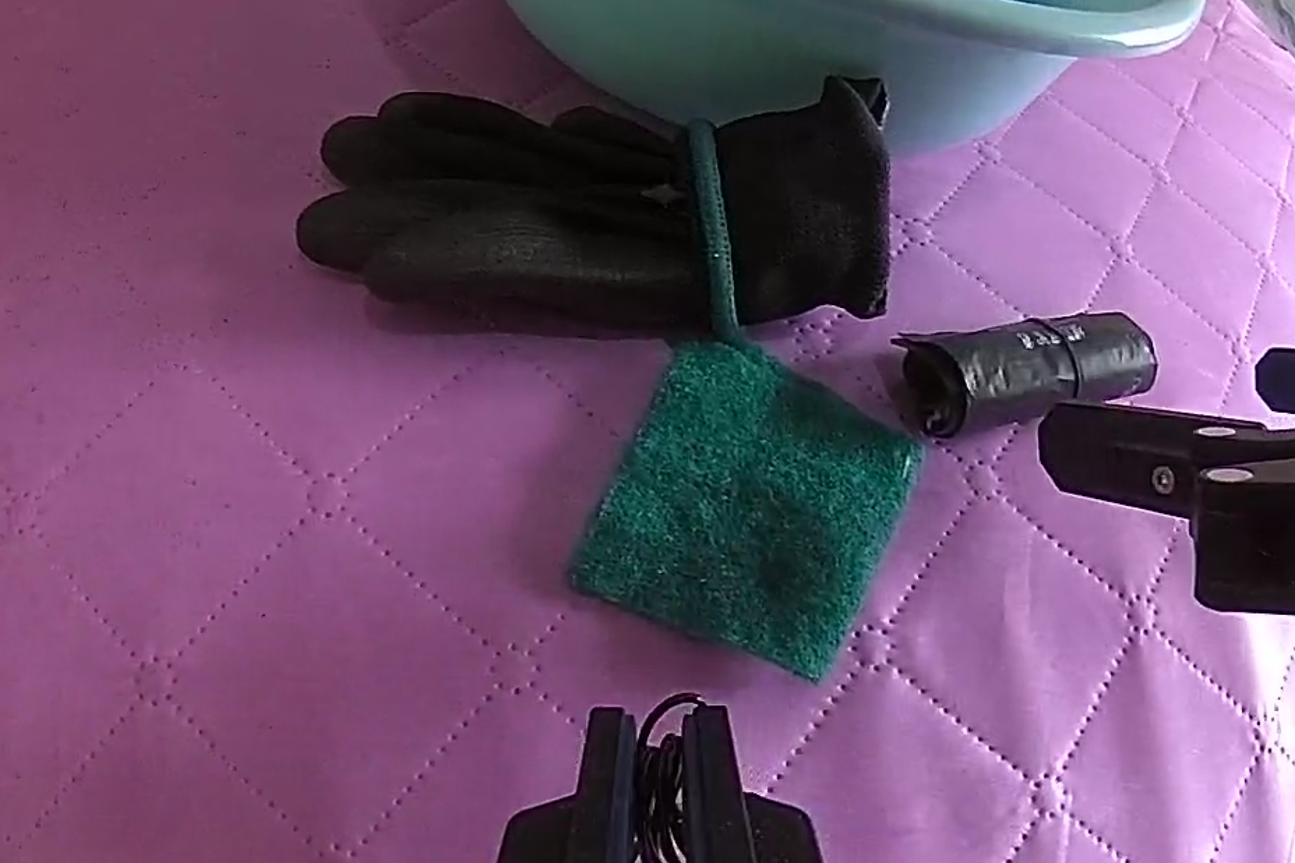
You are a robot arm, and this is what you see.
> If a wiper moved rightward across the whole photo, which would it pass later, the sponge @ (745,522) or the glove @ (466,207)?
the sponge
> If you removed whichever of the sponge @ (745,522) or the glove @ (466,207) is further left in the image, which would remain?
the sponge
